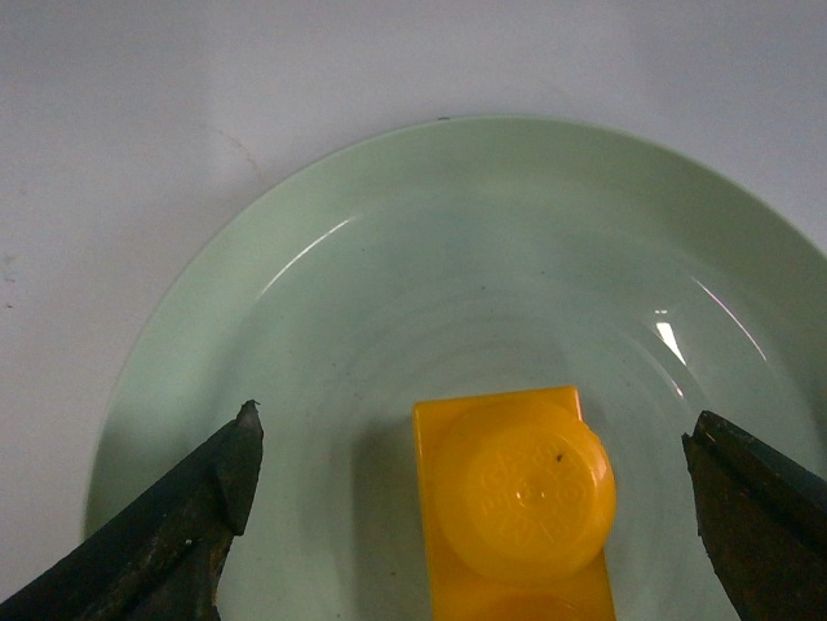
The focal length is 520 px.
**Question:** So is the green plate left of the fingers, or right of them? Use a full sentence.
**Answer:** The lateral correction needed for the green plate is to the left.

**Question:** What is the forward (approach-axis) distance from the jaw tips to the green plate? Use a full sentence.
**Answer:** The axial distance from the jaws to the green plate is 0.049m.

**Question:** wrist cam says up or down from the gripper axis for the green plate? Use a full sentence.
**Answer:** In image space, the end effector points at the green plate after moving up.

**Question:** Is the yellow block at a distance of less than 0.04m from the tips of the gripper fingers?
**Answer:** Yes.

